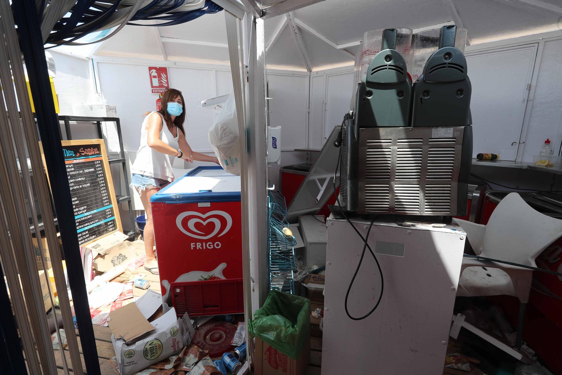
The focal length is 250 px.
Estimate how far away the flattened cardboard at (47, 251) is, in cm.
199.7
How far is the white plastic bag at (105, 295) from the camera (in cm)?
208.6
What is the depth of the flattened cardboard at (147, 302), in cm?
190.4
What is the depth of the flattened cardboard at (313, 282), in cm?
212.9
